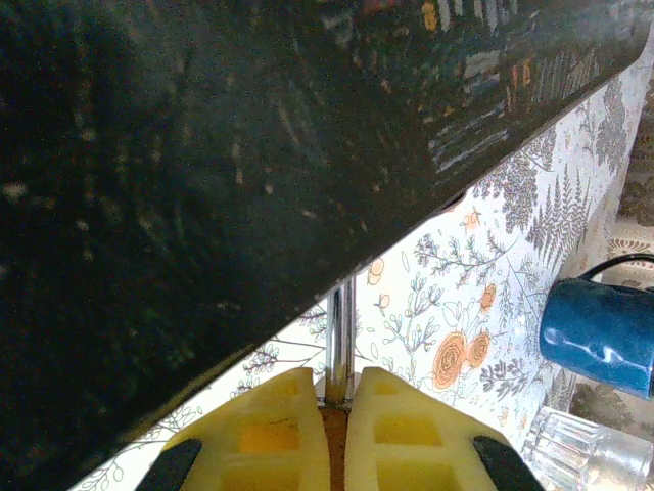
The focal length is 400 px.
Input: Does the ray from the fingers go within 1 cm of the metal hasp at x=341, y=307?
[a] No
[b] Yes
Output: a
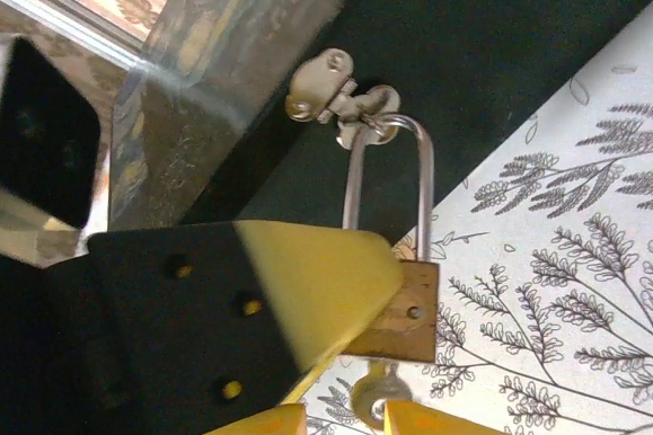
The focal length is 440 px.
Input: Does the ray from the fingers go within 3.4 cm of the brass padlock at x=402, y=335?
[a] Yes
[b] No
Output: a
